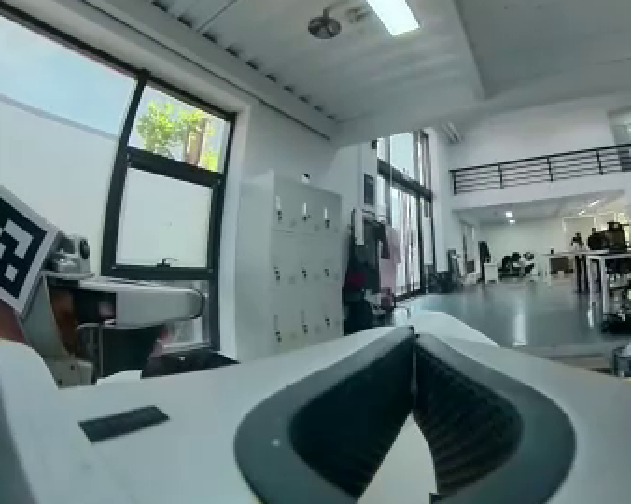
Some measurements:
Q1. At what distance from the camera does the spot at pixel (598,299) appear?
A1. 245.8 cm.

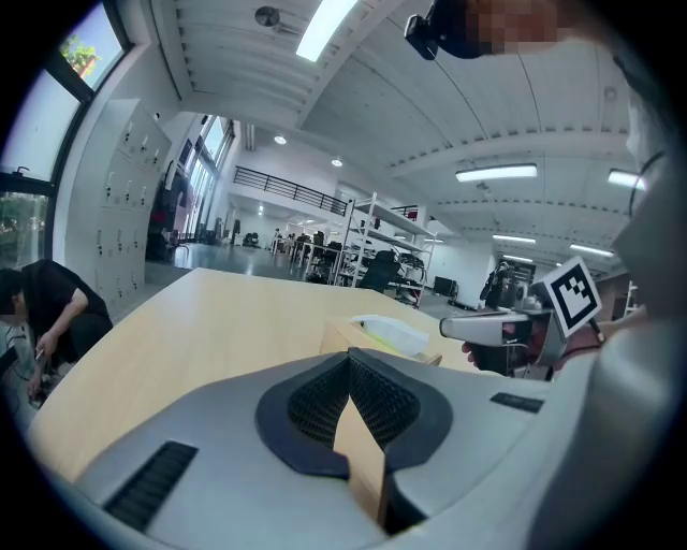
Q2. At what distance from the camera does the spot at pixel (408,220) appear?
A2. 271.5 cm.

